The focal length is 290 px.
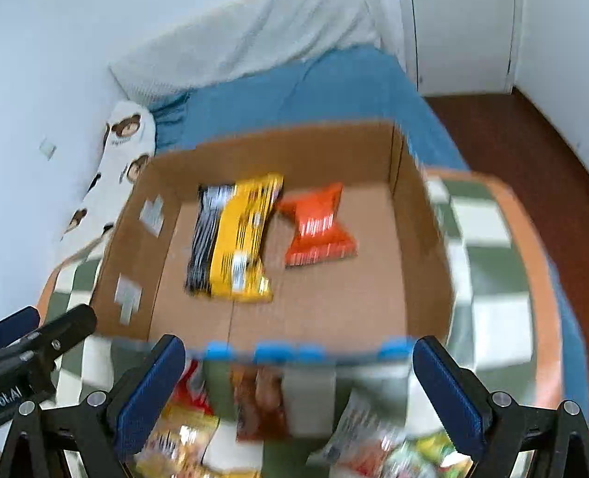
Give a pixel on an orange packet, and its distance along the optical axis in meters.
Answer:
(318, 229), 0.332 meters

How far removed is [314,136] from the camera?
331mm

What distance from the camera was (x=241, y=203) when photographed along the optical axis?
360 mm

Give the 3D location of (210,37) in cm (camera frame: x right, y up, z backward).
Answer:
(-44.4, 108.4, -121.7)

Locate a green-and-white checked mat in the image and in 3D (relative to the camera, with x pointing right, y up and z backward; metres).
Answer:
(485, 267), at (0.222, -0.030, -0.283)

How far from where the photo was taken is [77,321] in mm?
115

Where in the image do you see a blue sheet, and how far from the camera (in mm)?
[324, 89], 1109 mm

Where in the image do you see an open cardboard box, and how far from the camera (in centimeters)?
(421, 239), 26.8 centimeters

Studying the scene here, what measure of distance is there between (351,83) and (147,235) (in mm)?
1085

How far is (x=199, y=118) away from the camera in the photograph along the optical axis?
124.5 cm

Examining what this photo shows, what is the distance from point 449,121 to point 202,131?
4.484 ft

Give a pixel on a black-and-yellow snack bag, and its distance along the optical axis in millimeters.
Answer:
(234, 242), 327 millimeters

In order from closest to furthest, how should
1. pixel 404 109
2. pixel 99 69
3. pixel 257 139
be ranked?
pixel 257 139 → pixel 404 109 → pixel 99 69

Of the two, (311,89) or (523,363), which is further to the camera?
(311,89)

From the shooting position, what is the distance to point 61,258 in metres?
0.855

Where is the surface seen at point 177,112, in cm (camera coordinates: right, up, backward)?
(-62.1, 68.3, -135.1)

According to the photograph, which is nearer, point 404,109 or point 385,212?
point 385,212

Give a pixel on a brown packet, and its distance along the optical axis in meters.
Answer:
(260,401), 0.272 meters

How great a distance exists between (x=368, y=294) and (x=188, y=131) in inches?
48.00

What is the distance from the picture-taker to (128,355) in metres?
0.318

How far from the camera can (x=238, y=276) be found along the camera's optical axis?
316mm

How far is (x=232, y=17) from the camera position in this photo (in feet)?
3.761

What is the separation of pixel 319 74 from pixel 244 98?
0.370 metres
